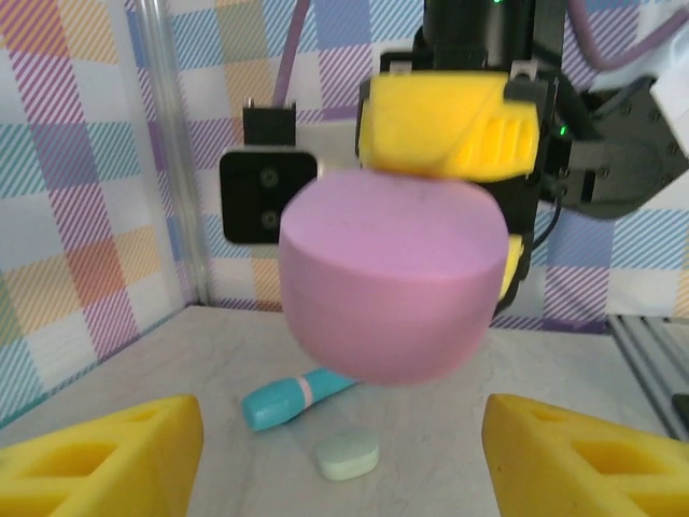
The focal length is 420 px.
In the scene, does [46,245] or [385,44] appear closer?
[46,245]

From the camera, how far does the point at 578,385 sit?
0.49 m

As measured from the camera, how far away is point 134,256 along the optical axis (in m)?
0.72

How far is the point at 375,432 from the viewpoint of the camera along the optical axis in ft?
1.44

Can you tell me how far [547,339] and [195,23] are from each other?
2.505ft

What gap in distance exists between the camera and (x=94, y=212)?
64.8 centimetres

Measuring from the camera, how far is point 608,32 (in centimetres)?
54.8

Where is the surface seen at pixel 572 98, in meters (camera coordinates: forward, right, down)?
(0.217, 0.121, -0.084)

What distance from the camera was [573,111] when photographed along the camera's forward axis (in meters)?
0.22

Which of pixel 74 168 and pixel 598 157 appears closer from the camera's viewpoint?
pixel 598 157

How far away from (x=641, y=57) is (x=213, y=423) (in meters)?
0.49

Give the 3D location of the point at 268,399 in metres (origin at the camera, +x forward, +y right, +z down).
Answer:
(0.443, -0.073, 0.146)

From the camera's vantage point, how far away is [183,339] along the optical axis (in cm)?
67.7

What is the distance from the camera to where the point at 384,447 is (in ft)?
1.37

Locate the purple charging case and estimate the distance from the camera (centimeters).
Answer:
[388, 284], 5.8 centimeters

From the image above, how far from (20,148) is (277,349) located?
1.420 ft

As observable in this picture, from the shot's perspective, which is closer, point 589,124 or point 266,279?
point 589,124

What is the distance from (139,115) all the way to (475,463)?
73.2 cm
